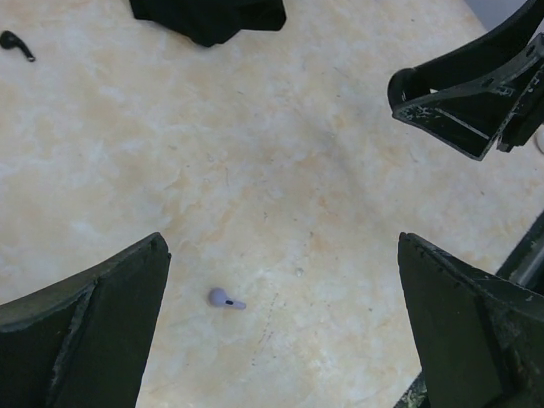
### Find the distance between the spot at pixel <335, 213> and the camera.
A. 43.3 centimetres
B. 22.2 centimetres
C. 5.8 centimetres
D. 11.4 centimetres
A

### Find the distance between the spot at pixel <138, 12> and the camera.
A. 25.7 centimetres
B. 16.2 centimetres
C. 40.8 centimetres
C

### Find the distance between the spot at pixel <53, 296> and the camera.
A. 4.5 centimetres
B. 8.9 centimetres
B

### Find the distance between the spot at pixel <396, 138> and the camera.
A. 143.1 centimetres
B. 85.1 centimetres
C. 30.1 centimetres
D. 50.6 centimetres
D

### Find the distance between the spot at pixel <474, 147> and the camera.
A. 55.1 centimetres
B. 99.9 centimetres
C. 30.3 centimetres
C

